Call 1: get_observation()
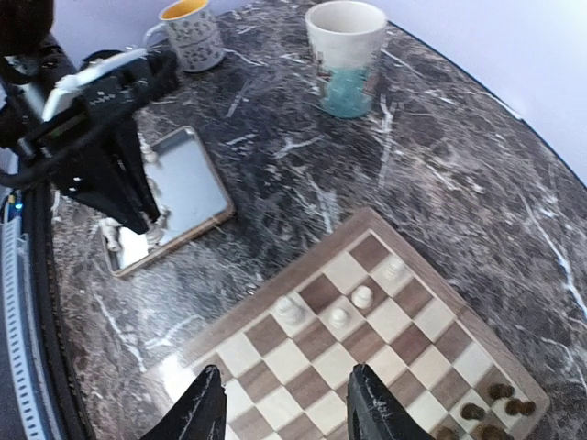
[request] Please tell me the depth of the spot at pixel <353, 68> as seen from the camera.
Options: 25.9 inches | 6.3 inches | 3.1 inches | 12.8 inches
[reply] 12.8 inches
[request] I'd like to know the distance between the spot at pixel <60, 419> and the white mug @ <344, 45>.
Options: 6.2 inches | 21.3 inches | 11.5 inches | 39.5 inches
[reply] 21.3 inches
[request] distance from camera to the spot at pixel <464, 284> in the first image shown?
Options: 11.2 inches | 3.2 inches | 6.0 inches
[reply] 11.2 inches
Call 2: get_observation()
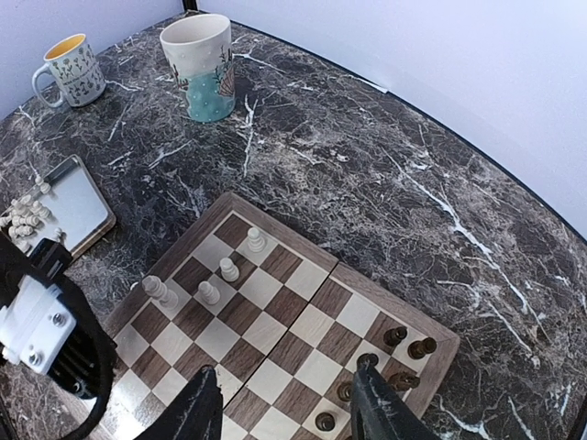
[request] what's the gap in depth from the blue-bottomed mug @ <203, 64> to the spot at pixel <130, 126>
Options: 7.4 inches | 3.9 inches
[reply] 3.9 inches
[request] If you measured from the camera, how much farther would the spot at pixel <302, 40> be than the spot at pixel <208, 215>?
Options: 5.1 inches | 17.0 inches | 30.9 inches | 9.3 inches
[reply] 9.3 inches
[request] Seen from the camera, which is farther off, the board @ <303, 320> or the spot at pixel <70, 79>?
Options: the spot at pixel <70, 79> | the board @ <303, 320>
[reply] the spot at pixel <70, 79>
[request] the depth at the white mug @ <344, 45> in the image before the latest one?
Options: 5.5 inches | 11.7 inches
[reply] 11.7 inches
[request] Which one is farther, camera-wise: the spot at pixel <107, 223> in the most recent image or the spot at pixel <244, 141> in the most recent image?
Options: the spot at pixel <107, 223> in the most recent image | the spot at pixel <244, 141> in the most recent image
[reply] the spot at pixel <244, 141> in the most recent image
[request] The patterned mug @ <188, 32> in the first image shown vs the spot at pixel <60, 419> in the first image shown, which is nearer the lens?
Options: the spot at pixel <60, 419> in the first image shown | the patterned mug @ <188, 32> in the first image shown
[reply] the spot at pixel <60, 419> in the first image shown
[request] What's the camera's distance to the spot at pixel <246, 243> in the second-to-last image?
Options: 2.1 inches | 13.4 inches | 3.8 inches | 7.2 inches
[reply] 13.4 inches
